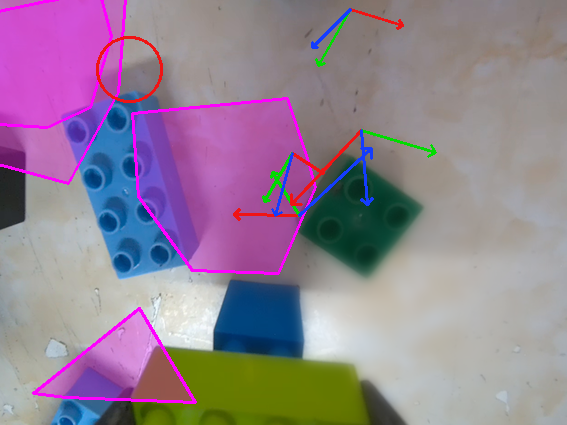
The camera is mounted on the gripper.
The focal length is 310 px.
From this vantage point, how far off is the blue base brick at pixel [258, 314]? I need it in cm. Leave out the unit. 11.7
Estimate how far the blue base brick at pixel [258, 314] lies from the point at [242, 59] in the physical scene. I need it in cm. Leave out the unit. 9.3
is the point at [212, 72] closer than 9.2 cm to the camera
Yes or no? no
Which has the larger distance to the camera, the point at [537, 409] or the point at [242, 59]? point at [537, 409]
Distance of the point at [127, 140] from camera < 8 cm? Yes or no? no
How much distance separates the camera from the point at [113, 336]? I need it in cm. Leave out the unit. 14.6
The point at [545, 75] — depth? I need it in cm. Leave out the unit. 12.8
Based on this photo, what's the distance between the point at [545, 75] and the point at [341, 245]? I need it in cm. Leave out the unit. 9.3
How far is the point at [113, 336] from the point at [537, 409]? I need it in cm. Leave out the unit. 20.8
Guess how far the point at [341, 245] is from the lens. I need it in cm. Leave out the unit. 11.8
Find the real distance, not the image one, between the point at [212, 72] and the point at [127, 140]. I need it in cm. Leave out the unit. 4.2
